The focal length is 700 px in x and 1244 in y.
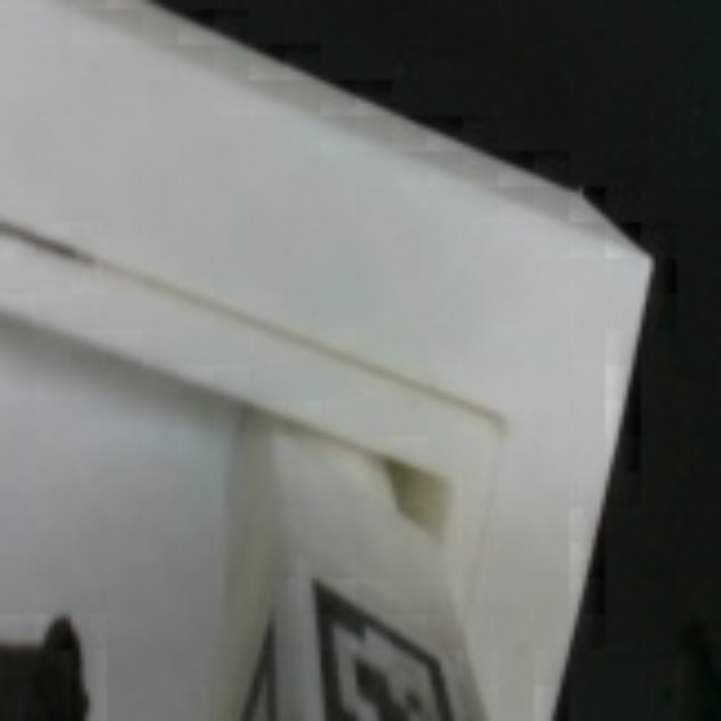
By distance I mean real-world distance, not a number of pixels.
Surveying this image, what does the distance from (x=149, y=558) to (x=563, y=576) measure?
8.1 centimetres

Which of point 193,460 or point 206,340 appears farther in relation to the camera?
point 193,460

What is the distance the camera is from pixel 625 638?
16.8cm

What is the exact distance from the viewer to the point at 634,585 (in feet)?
0.54

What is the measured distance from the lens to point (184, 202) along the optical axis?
105 millimetres

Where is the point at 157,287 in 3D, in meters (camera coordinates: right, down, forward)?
(-0.031, -0.006, 0.107)

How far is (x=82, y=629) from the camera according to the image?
14.4 cm

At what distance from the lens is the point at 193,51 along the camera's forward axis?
0.11m

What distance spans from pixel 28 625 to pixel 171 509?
0.03 m

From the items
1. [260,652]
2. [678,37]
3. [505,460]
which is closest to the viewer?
[260,652]

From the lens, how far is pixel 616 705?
6.76 inches

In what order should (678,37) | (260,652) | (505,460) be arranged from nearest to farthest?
(260,652)
(505,460)
(678,37)

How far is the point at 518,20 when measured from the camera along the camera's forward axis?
13.6 cm

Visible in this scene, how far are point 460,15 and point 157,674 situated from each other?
0.321 ft

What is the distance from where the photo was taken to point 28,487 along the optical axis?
136 millimetres

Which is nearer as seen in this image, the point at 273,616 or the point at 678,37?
the point at 273,616

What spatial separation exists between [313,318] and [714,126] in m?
0.09

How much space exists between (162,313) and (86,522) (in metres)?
0.05

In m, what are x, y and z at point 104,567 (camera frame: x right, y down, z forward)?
(-0.052, 0.024, 0.142)

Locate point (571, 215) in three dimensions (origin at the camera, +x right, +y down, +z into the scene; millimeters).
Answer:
(37, -14, 125)

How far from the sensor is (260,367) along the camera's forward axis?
0.11m

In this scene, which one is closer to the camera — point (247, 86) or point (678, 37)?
point (247, 86)
